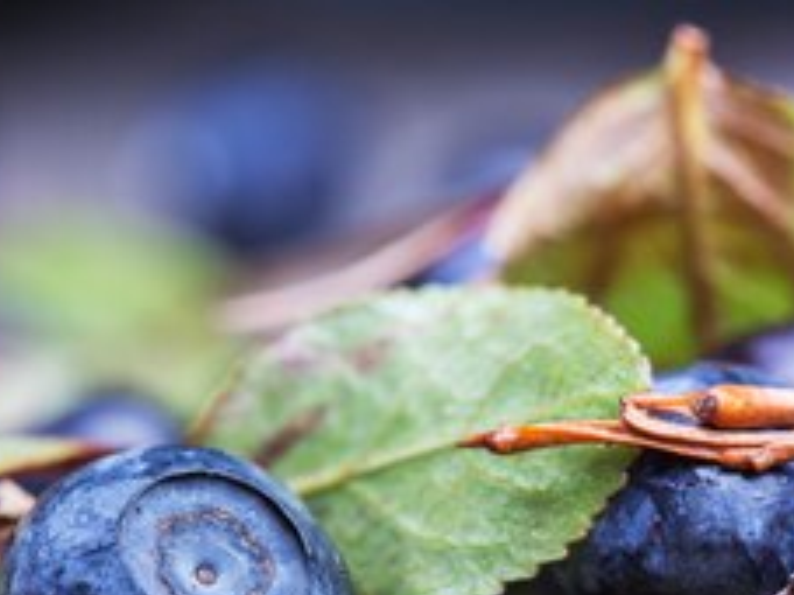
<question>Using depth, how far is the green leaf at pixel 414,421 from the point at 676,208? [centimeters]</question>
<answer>1.5 cm.</answer>
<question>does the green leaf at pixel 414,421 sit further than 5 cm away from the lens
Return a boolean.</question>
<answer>True</answer>
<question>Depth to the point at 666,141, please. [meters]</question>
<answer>0.119 m.</answer>
